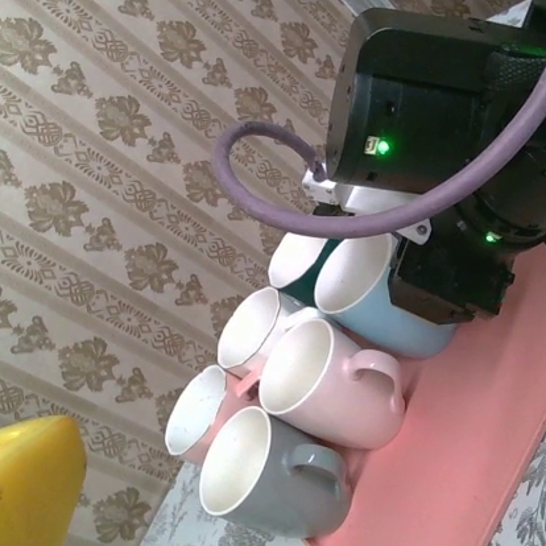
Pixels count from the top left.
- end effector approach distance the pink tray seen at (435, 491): 18.0 cm
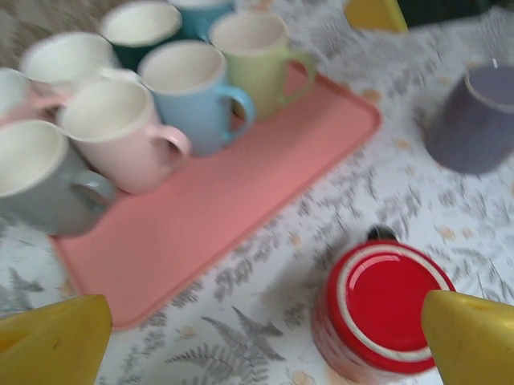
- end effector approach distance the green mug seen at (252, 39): 32.8 cm
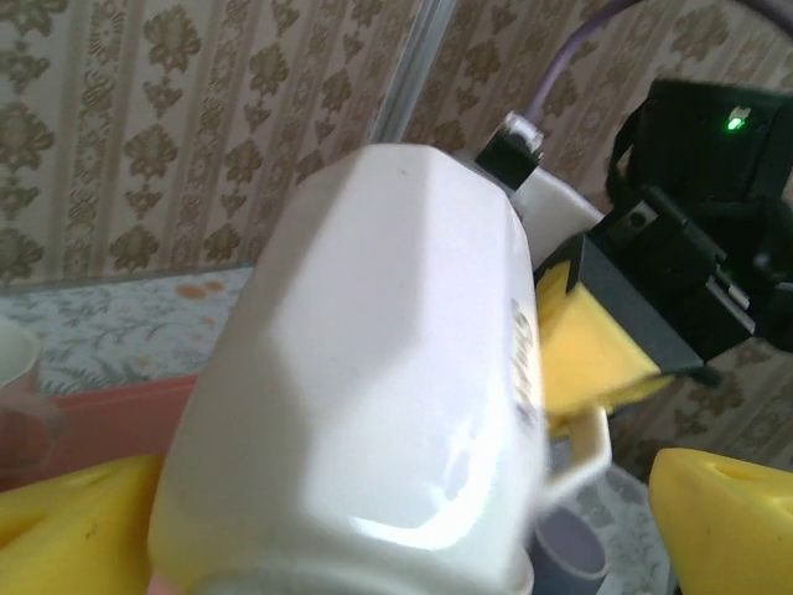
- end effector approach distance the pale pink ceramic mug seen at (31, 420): 16.5 cm
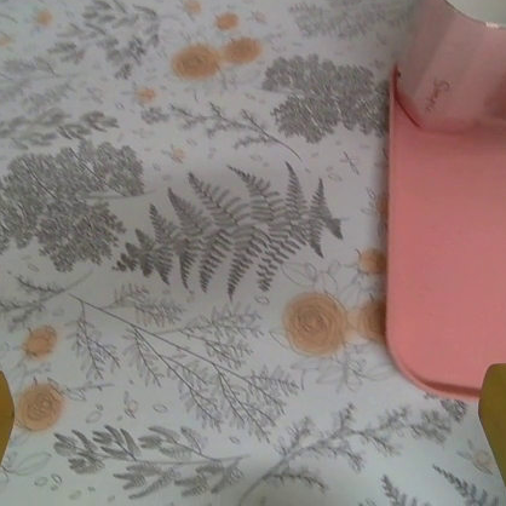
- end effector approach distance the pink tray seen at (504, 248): 20.2 cm
